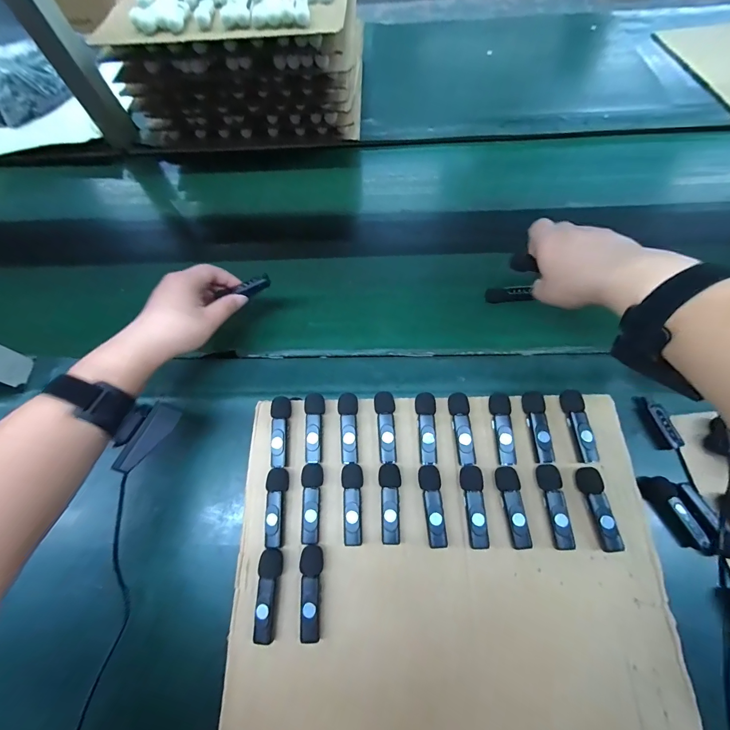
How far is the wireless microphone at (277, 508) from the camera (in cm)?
30.5
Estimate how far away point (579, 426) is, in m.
0.304
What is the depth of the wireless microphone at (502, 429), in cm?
31.4
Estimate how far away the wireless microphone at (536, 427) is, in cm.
31.3
